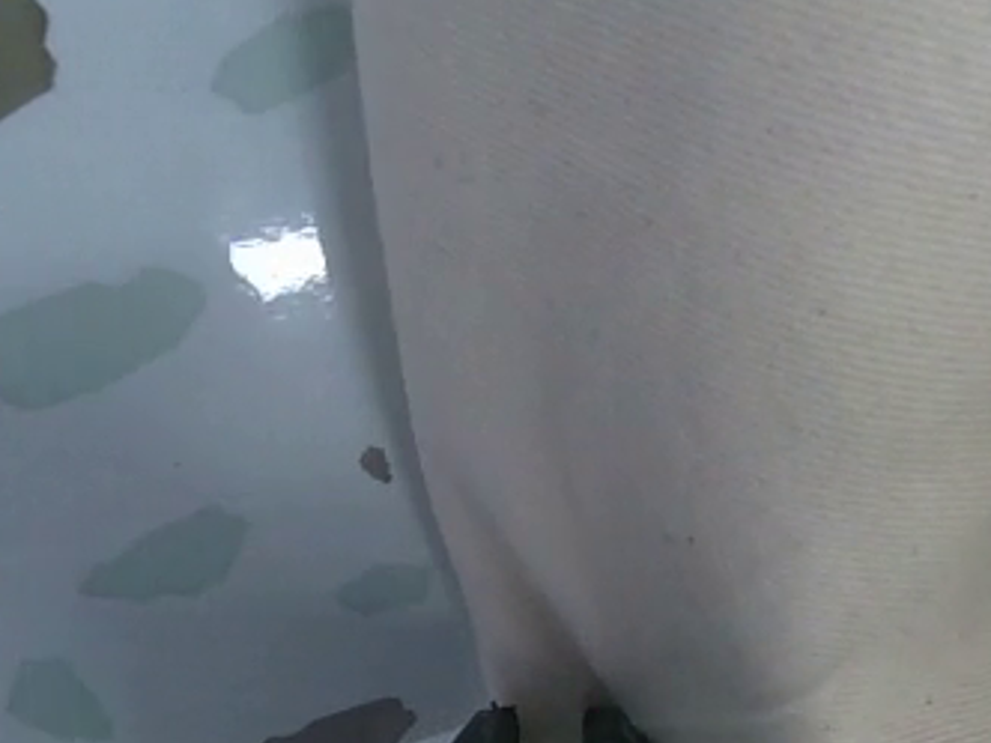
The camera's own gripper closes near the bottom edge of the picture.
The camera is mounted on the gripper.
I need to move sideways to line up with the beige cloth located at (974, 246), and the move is 4.1 centimeters to the right.
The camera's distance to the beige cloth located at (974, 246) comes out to 10.8 centimeters.
